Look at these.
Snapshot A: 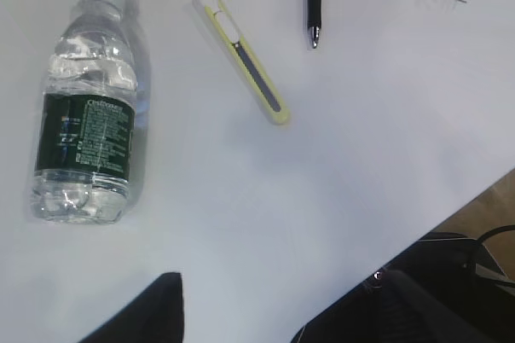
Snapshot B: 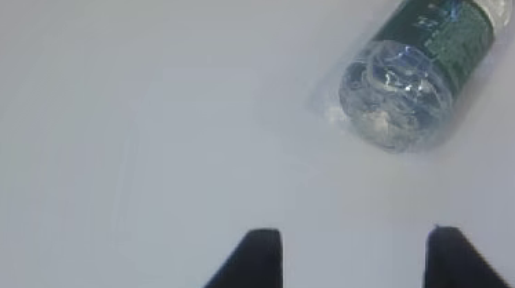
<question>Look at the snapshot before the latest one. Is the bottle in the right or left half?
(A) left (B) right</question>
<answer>(A) left</answer>
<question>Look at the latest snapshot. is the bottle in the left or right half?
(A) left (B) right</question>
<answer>(B) right</answer>
